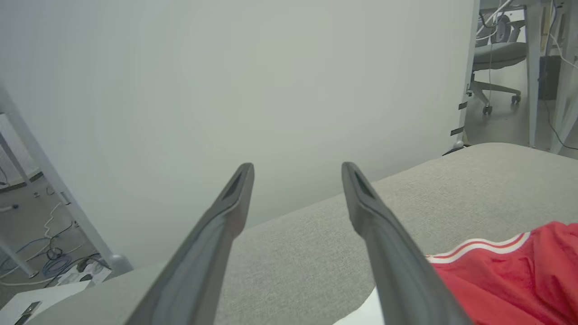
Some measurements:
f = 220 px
Q: At what distance from the camera does the spot at column 78, row 306 appear in cm?
A: 31.5 cm
Q: From the camera, how far is the spot at column 276, row 129 in cm?
A: 58.8 cm
Q: Looking at this photo, what's the depth of the spot at column 414, row 112 in cm?
A: 71.1 cm
Q: Depth comparison between the spot at column 414, row 173 and the spot at column 58, row 291: which is farther?
A: the spot at column 58, row 291
